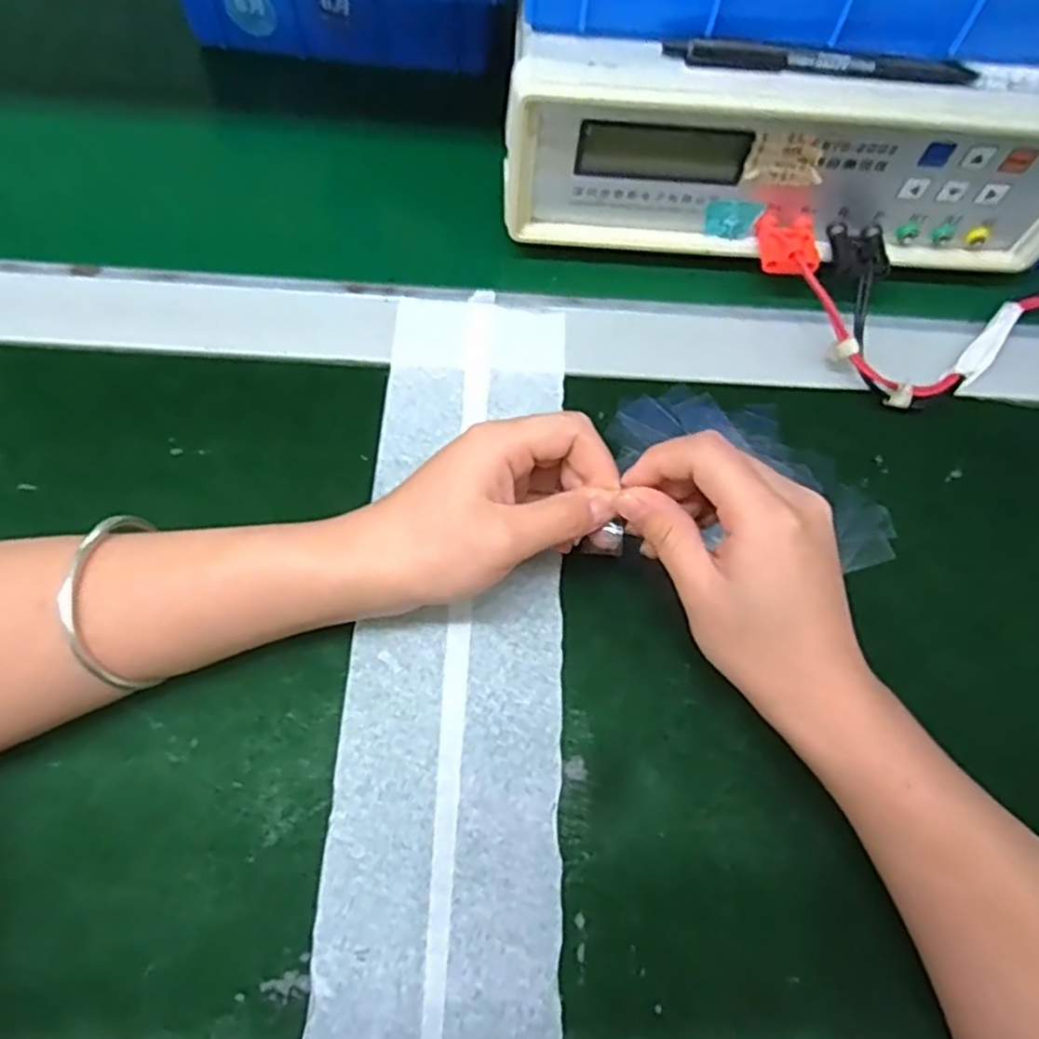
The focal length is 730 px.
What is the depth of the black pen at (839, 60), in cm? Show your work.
Edges: (661, 49), (978, 74)
Actual size across the line of sight ≈ 14.0 cm
Size in the image = sqrt((978 - 661)^2 + (74 - 49)^2) = 318 px
Depth = focal length * actual size / size in the image = 730 * 14.0 / 318 = 32.1 cm
